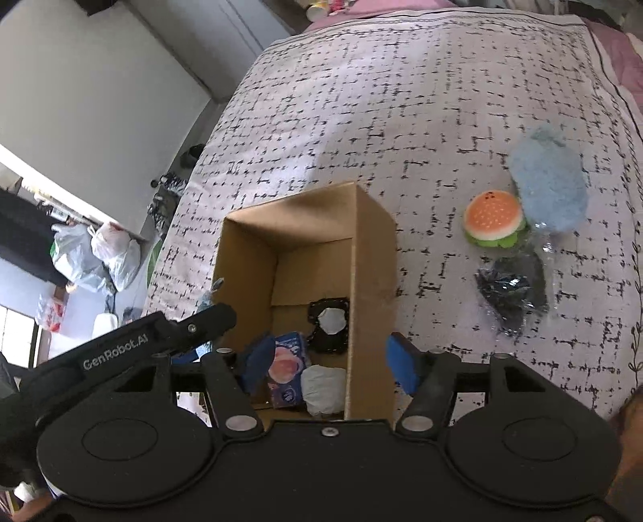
Query: If I'm looking through this camera, how far away is the fluffy light-blue plush at column 549, row 189?
Result: 186 mm
Query: Which is the more distant of the patterned bedspread at column 402, row 100 and the point at column 404, row 280?
Result: the patterned bedspread at column 402, row 100
Query: Camera-to-burger plush at column 494, row 219 range?
Result: 233 mm
Query: Camera-to-point at column 585, row 317 range?
Result: 198 mm
